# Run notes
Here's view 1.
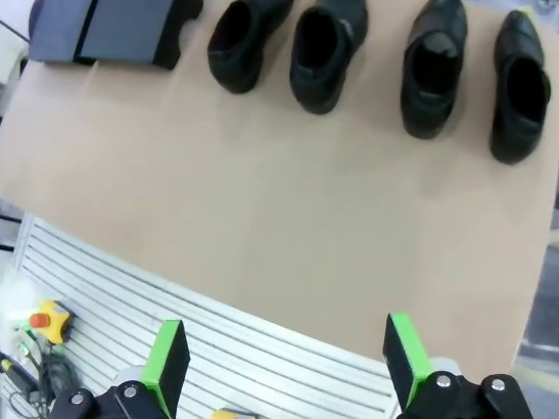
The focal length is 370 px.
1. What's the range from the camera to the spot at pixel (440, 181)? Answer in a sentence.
The spot at pixel (440, 181) is at a depth of 18.7 inches.
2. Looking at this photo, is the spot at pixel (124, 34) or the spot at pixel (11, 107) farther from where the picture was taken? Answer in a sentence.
Measured from the camera, the farther of the spot at pixel (124, 34) and the spot at pixel (11, 107) is the spot at pixel (11, 107).
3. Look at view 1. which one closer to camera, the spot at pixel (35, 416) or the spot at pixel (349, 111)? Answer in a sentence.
Looking at the spot at pixel (35, 416) and the spot at pixel (349, 111), the camera sits closer to the spot at pixel (349, 111).
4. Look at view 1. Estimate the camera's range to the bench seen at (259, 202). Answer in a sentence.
The depth of the bench seen at (259, 202) is 21.3 inches.
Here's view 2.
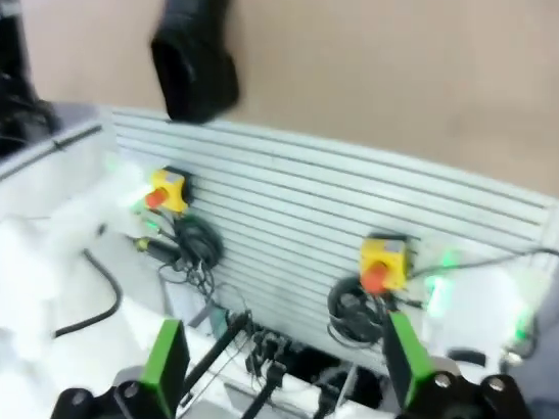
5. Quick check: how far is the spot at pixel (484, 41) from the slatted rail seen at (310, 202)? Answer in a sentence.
Measured in 3D, the distance from the spot at pixel (484, 41) to the slatted rail seen at (310, 202) is 17.2 inches.
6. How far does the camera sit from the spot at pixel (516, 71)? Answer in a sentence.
From where the picture was taken, the spot at pixel (516, 71) is about 11.6 inches away.
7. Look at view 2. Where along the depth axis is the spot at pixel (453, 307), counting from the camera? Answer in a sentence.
Along the camera's viewing axis, the spot at pixel (453, 307) is 19.7 inches out.
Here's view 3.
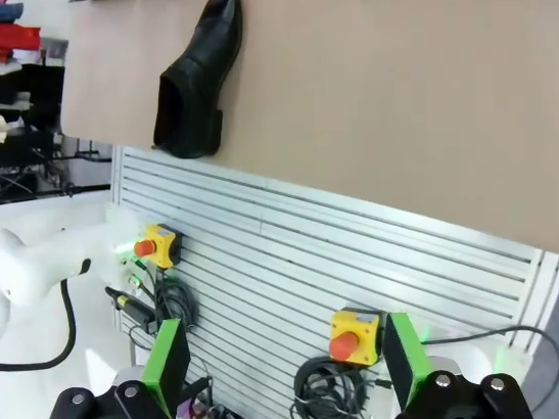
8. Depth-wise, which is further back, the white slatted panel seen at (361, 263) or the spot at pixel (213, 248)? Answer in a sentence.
Out of the white slatted panel seen at (361, 263) and the spot at pixel (213, 248), the one further from the camera is the spot at pixel (213, 248).
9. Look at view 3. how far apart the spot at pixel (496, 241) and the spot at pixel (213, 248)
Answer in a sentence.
Measured point to point, the spot at pixel (496, 241) and the spot at pixel (213, 248) are 21.8 inches apart.
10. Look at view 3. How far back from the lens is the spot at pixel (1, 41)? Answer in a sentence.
The z-distance from the camera to the spot at pixel (1, 41) is 52.2 inches.
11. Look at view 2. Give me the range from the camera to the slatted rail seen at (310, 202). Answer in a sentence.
Measured from the camera, the slatted rail seen at (310, 202) is 26.9 inches away.
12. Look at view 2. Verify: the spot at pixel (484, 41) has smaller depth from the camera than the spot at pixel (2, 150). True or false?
True.
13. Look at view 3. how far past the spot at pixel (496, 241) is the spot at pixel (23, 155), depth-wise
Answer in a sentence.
Relative to the spot at pixel (496, 241), the spot at pixel (23, 155) is further back by 79.0 inches.
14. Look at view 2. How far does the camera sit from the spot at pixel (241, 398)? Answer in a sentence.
The spot at pixel (241, 398) has a depth from the camera of 40.0 inches.
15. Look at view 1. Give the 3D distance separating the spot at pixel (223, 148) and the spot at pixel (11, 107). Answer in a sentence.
The actual distance between the spot at pixel (223, 148) and the spot at pixel (11, 107) is close to 26.9 inches.
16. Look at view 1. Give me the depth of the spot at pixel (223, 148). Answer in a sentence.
Seen from the camera, the spot at pixel (223, 148) lies at a depth of 22.6 inches.
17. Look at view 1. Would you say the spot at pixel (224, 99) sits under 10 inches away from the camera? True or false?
False.
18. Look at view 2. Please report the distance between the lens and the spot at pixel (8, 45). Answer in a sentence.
The distance between the lens and the spot at pixel (8, 45) is 54.5 inches.
